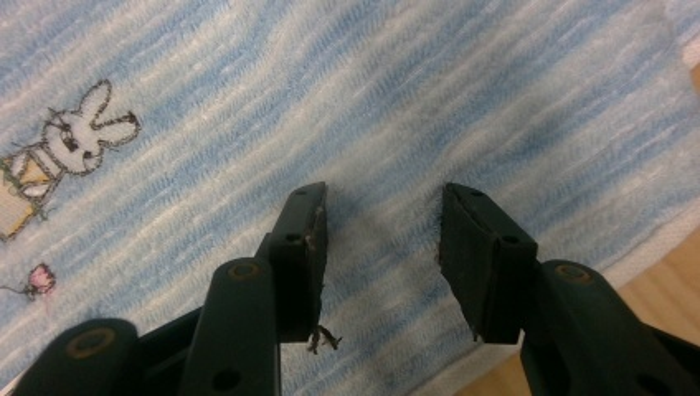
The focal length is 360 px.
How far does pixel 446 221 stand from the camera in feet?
0.311

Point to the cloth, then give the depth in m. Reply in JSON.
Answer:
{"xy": [372, 99], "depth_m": 0.098}

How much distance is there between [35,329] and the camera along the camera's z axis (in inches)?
4.06

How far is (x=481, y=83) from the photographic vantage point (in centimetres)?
9.7

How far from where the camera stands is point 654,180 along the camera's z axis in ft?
0.378

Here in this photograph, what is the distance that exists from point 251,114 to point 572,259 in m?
0.098

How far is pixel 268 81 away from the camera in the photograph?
3.90 inches

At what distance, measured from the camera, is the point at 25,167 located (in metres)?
0.100

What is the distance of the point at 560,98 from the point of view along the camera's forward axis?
0.315 ft

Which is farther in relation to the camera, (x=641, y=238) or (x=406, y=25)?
(x=641, y=238)

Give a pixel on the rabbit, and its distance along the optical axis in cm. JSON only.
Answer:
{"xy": [70, 141], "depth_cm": 10.0}

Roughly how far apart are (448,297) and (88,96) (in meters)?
0.115

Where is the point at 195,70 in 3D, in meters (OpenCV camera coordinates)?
(-0.043, -0.035, 0.099)

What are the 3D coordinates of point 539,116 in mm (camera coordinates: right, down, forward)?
(51, -22, 97)

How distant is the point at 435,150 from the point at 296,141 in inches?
1.52

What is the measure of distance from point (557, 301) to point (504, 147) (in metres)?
0.048

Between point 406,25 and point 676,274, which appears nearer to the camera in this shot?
point 406,25

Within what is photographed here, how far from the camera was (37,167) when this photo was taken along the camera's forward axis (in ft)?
0.329
